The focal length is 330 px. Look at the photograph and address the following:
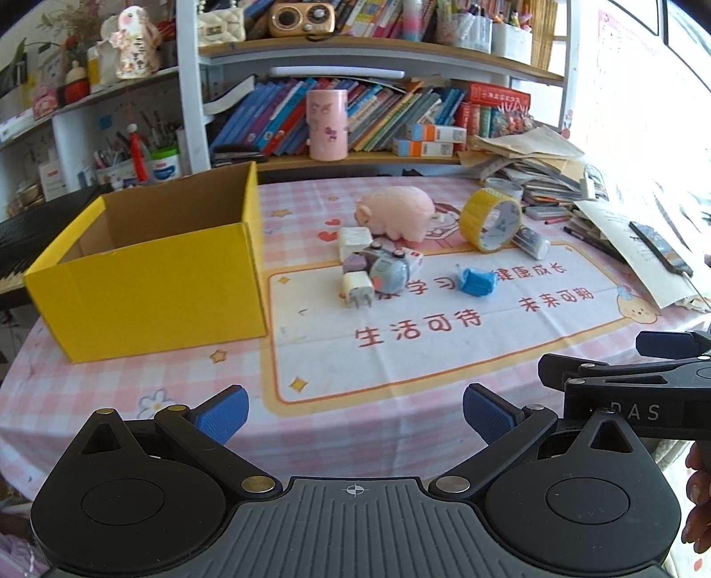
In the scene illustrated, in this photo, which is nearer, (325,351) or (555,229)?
(325,351)

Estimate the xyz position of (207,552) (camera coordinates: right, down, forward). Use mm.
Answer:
(-24, 40, 39)

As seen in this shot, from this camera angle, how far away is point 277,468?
25.1 centimetres

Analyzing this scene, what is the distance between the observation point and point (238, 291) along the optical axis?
0.269 meters

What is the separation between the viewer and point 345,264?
1.153 ft

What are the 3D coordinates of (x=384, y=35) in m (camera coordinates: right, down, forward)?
(0.062, -0.628, 0.580)

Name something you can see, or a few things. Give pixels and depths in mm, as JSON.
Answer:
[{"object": "pink cylinder", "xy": [328, 124], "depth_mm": 625}]

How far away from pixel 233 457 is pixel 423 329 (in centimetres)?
26.9

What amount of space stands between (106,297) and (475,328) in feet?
1.163

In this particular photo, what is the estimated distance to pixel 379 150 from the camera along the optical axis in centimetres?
76.2

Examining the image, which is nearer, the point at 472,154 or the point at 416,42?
the point at 416,42

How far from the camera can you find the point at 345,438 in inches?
9.57

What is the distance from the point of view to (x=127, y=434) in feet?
0.225

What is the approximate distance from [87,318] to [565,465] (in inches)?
13.92

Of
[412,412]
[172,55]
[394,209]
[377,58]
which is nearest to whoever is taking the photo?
[412,412]

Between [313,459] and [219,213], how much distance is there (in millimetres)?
342

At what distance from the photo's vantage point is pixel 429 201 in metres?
0.430

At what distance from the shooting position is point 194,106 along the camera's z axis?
1.746 feet
